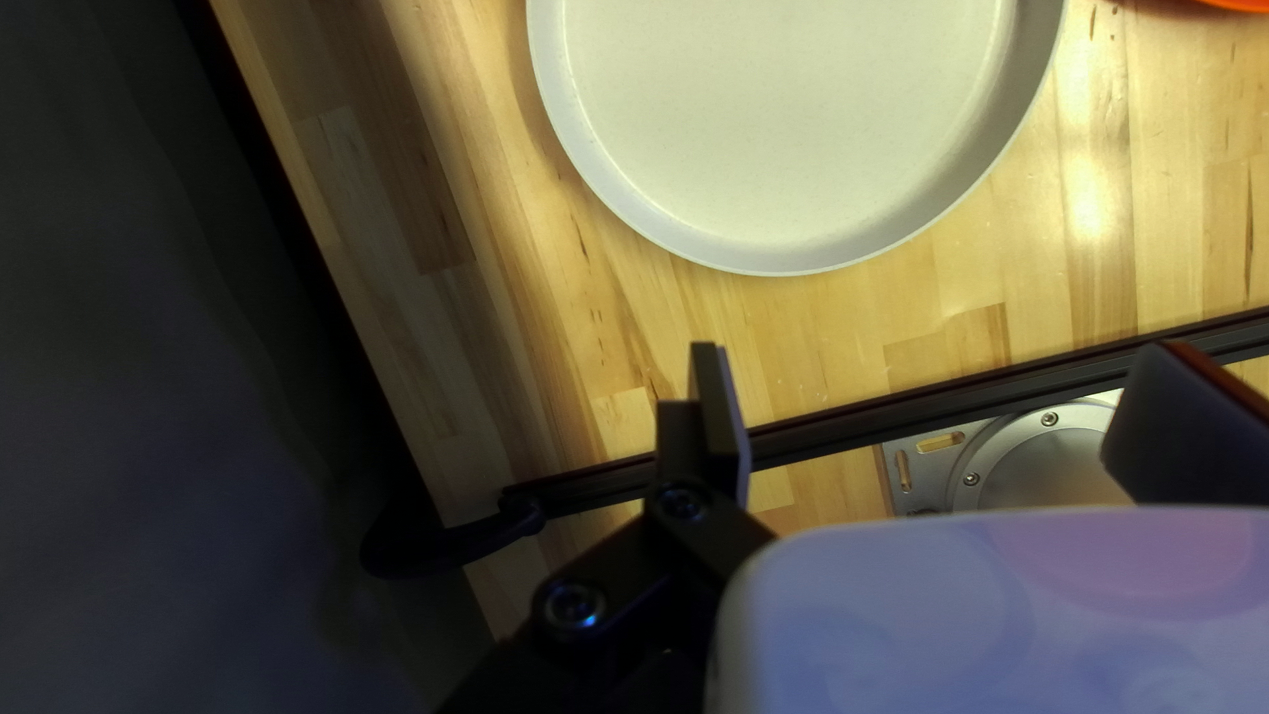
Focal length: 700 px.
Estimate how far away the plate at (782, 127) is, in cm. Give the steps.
True size ≈ 22.4 cm
Edge pixels: (559, 137), (1012, 137)
Size in pixels = 1012 − 559 = 453 px
Distance from the camera = focal length × true size / size in pixels = 700 × 22.4 / 453 = 34.6 cm
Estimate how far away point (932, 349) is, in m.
0.406
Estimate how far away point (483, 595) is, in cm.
47.9
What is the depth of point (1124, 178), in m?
0.368
